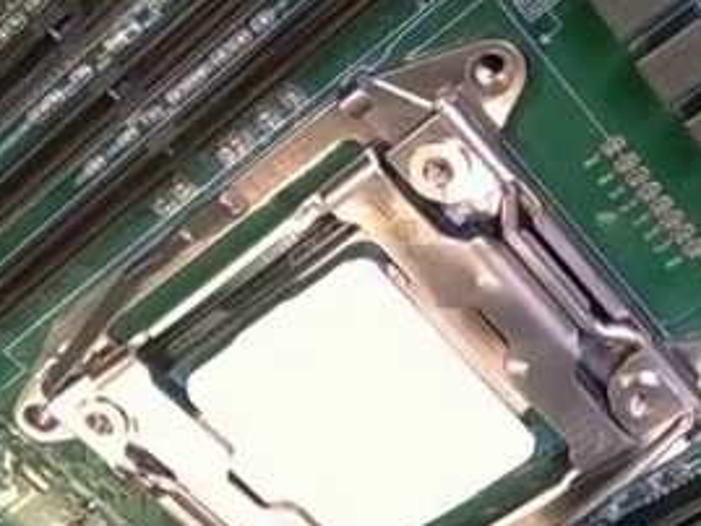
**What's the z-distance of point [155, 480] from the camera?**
6.7 inches

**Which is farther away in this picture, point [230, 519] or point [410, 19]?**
point [230, 519]

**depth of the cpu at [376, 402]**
6.0 inches

